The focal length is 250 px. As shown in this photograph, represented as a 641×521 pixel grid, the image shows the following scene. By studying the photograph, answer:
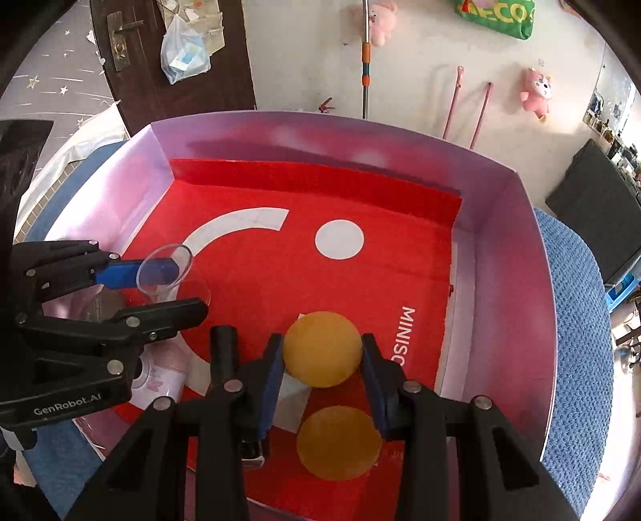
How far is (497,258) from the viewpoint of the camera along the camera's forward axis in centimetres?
12.0

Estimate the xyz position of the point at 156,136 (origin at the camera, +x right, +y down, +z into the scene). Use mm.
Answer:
(-166, -143, 176)

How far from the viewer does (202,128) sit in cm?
16.1

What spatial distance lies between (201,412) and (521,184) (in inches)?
7.36

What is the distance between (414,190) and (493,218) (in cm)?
5.9

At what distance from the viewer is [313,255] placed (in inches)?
6.24

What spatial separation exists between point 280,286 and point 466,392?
127 mm

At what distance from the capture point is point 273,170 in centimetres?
17.0

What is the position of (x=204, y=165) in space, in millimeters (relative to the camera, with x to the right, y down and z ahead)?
(-100, -97, 180)

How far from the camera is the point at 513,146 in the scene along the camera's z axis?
802 millimetres

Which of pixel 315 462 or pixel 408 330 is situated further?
pixel 408 330

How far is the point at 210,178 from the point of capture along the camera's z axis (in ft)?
0.62

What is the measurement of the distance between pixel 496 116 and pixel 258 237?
48.98 inches

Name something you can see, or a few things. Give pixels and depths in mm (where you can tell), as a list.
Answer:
- blue mat [577,321]
- orange half shell [323,349]: 110 mm

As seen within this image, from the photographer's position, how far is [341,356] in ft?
0.35

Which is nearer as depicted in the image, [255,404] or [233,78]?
[255,404]

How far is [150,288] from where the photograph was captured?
0.11 m

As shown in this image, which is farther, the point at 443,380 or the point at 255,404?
the point at 443,380
